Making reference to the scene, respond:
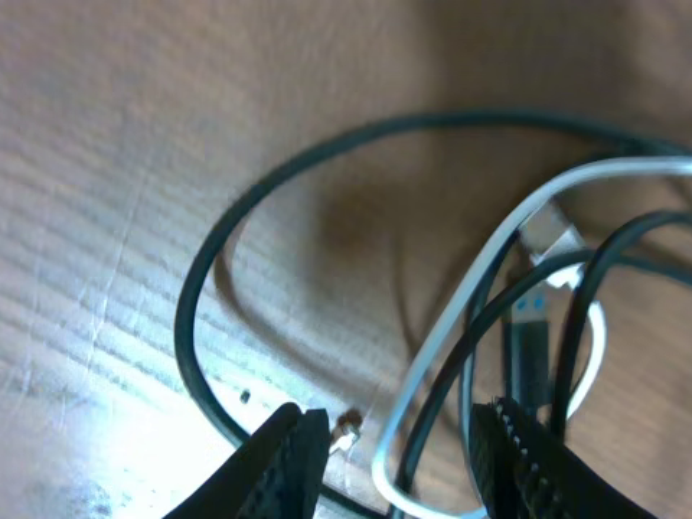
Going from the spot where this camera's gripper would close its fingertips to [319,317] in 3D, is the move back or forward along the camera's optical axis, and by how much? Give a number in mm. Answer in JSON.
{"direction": "forward", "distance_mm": 47}

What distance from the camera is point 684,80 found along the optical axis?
136mm

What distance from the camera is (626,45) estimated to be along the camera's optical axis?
0.134 metres

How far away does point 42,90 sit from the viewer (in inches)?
5.03

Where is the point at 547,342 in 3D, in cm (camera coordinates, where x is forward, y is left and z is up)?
(14.6, -6.5, -2.7)

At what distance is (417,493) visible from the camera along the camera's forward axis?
15.3 cm

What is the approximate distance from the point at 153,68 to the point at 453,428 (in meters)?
0.138

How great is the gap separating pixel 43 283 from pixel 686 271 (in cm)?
19.7

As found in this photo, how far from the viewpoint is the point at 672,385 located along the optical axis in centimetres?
15.2

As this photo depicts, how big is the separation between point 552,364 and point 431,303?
47 mm

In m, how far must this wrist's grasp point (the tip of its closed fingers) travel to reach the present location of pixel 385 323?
0.050

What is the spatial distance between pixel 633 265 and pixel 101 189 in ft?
0.529

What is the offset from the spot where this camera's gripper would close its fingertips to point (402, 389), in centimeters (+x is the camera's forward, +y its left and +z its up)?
(5.2, -1.0, -0.7)

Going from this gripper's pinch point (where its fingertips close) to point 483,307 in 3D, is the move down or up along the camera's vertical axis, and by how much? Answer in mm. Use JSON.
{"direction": "up", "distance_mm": 19}

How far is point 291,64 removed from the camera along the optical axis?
130mm

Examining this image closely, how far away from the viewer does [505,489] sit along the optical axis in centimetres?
7.7

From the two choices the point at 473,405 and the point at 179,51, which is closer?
the point at 179,51

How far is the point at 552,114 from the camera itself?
0.444ft

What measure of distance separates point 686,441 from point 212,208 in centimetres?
18.0

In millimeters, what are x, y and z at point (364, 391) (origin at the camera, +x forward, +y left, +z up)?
(146, -6, -41)

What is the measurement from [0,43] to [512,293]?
0.503 feet

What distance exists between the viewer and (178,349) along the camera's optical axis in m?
0.140

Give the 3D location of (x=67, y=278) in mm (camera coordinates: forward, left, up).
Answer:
(136, 76, -5)
